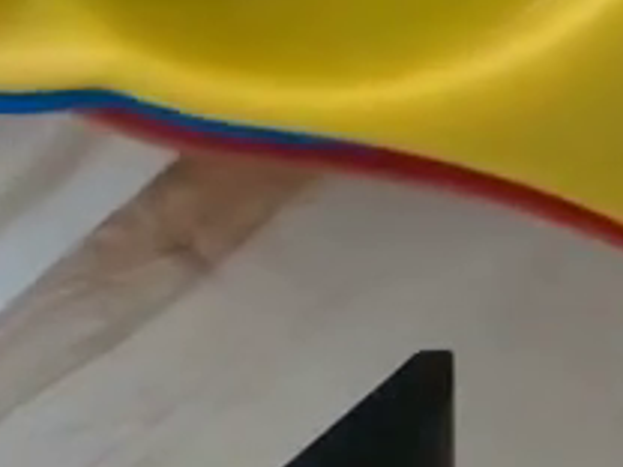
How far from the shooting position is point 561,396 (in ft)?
0.509

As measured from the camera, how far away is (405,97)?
73 millimetres

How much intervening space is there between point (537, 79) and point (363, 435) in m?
0.033

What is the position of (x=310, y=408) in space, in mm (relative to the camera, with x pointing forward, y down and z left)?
(155, 27, 0)

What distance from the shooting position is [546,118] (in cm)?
7.2

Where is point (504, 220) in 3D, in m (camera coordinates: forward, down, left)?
(0.145, -0.002, -0.029)

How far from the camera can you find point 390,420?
85 mm

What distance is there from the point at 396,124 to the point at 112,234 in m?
0.080

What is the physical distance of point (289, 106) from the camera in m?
0.074

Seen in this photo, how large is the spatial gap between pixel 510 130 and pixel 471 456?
0.098 metres

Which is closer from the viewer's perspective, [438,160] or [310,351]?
[438,160]

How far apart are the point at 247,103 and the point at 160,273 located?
2.99 inches

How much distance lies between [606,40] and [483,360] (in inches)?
3.54

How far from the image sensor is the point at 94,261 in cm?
14.6

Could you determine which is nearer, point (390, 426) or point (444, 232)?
point (390, 426)

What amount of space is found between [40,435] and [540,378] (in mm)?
78

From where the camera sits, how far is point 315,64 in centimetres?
7.9

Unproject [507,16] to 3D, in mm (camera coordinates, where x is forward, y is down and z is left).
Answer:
(74, -17, -15)

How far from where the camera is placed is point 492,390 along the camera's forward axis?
155 mm

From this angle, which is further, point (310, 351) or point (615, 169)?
point (310, 351)

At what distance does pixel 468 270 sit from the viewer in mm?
147
